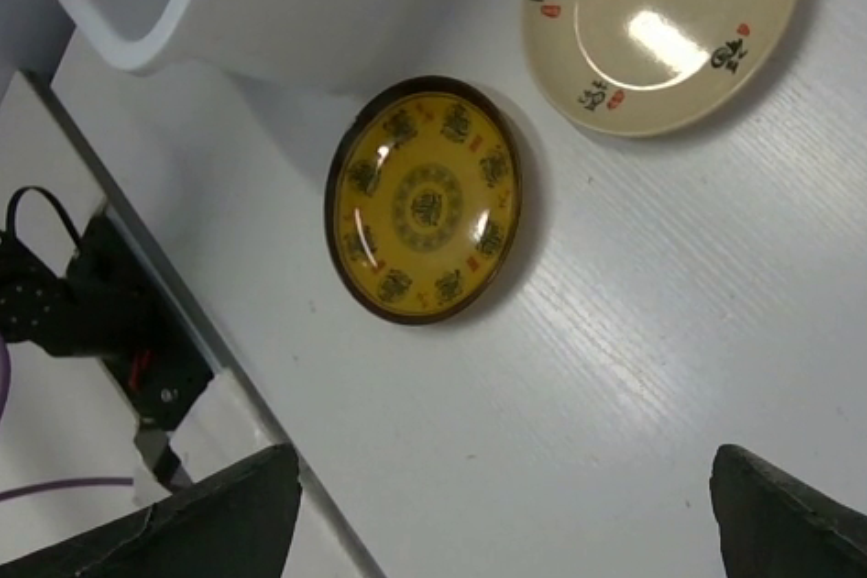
What's the z-distance of the cream plate at pixel column 646, row 24 from the camera? Report lengths in cm. Number only. Answer: 37.9
Is the cream plate at pixel column 646, row 24 leftwards compared to the claw? Answer: No
